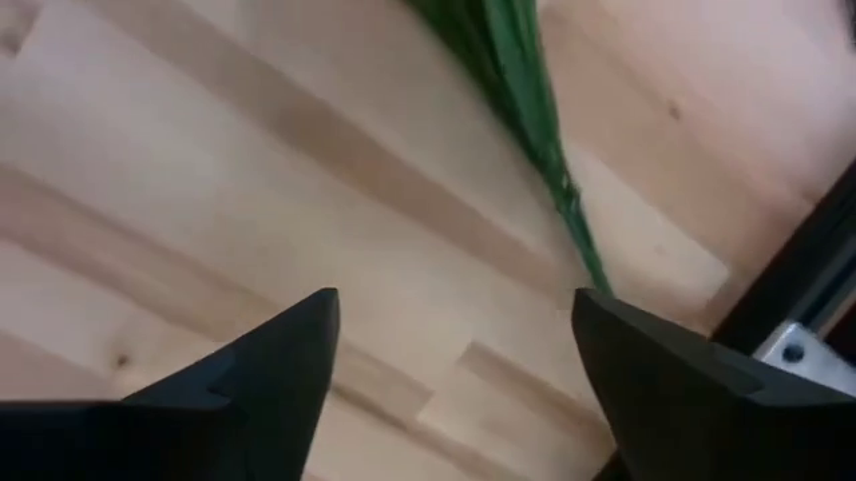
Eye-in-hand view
**How long is a straight line from the fingertips to the green stem @ (537, 108) (cm)? Tell me briefly.**
Looks like 9.2 centimeters.

